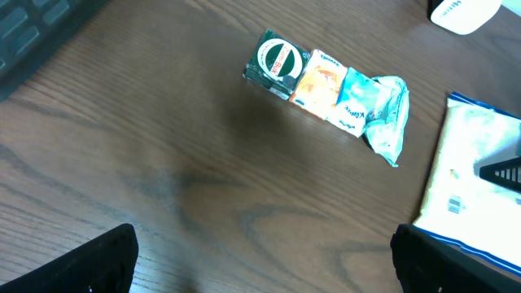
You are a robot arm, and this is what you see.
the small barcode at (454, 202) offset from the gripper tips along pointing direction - 0.209 m
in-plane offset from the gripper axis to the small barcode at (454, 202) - Right 0.254 m, then down 0.145 m
